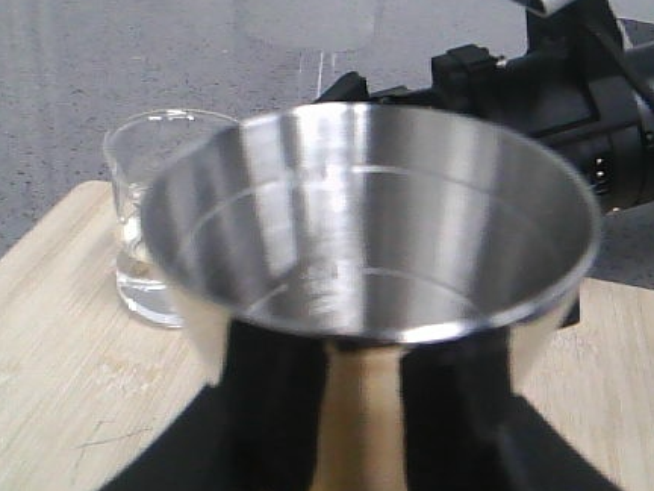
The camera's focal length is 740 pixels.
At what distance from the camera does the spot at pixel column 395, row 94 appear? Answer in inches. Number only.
12.3
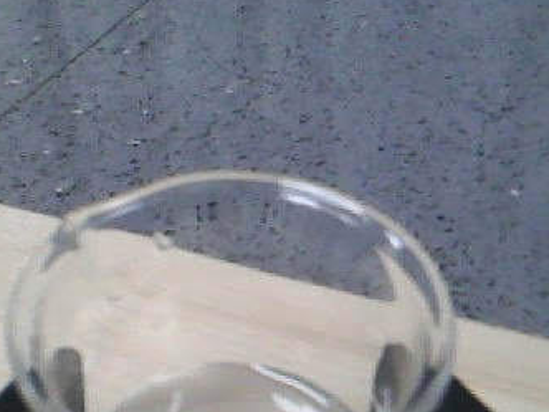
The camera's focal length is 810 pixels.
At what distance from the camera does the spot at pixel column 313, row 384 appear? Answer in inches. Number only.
4.8
